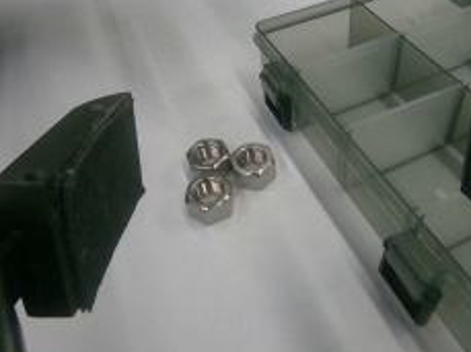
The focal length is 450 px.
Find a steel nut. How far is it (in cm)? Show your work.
Position in the image: (208, 161)
Opposite edges: (188, 156), (229, 156)
Apparent span = 229 - 188 = 41 px
Actual span: about 2.1 cm
Distance = focal length * actual span / apparent span = 450 * 2.1 / 41 = 23.0 cm
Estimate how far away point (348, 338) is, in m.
0.17
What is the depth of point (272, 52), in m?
0.24
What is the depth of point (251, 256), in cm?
19.8
